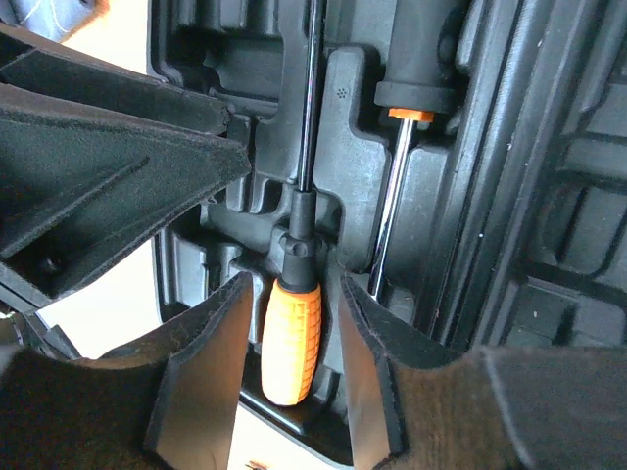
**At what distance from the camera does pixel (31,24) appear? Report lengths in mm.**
Roughly 263 mm.

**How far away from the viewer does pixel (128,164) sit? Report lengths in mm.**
Around 119 mm.

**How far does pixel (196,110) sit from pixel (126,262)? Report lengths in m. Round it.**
Around 0.17 m.

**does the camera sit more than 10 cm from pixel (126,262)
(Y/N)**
Y.

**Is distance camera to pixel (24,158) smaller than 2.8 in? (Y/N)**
N.

